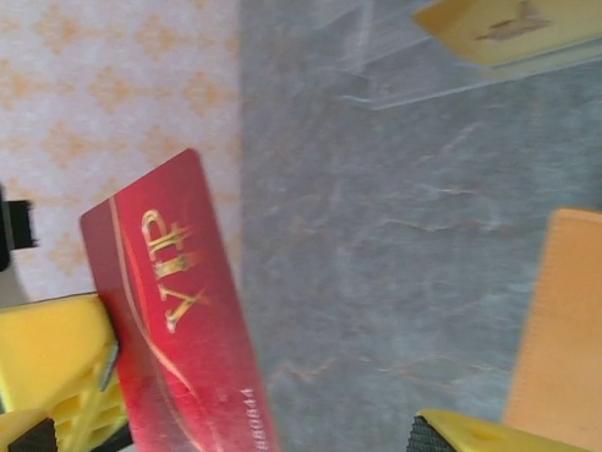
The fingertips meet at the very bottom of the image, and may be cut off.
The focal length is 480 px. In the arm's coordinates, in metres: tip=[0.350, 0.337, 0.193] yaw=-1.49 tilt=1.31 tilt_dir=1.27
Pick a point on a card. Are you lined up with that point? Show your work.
Card: pixel (202, 425)
Where the gripper would land if lowered vertically: (268, 425)
Offset right in the picture ≈ -0.021 m
Offset up in the picture ≈ -0.007 m
Picture right, in the arm's axes = (cos(yaw), sin(yaw)) = (cos(-1.49), sin(-1.49)) = (0.081, -0.997)
Picture up, in the arm's axes = (-sin(yaw), cos(yaw)) = (0.997, 0.081)
Move = offset right × picture right + offset up × picture up = -0.021 × (0.081, -0.997) + (-0.007) × (0.997, 0.081) = (-0.009, 0.020) m
New position = tip + move = (0.350, 0.337) + (-0.009, 0.020) = (0.341, 0.357) m
Length of the move = √((-0.009)² + 0.020²) = 0.022 m
Lined up (within 0.02 m)? 0.022 ≥ 0.02, so no
